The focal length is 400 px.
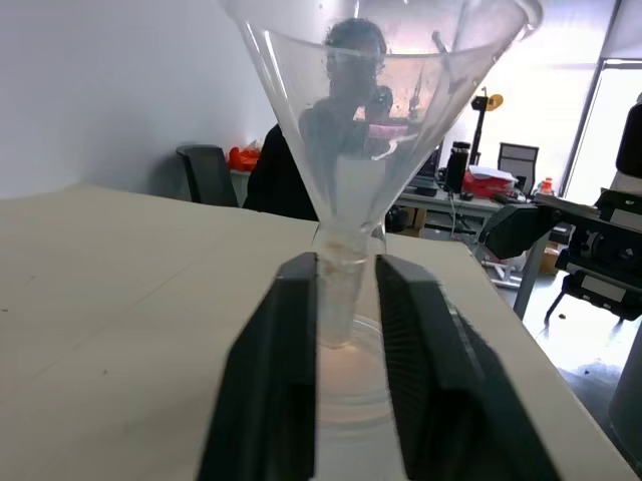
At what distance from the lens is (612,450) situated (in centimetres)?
24.1

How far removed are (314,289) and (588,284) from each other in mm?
206

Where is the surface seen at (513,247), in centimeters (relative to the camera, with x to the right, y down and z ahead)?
(10.6, 0.2, 21.5)

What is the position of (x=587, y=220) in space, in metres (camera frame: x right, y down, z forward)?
(0.147, -0.012, 0.213)

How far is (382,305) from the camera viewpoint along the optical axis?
89mm

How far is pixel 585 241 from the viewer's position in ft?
0.720

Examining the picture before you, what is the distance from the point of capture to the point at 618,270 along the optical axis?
0.210 meters

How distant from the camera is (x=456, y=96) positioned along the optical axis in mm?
91

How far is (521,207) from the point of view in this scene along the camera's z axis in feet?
0.684

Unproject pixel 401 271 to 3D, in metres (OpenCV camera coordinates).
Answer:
(0.017, 0.006, 0.083)

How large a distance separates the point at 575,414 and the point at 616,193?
0.160m

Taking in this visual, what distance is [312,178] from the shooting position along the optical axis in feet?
0.319

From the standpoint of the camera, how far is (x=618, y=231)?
20.7 cm

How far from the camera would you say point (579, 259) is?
222mm
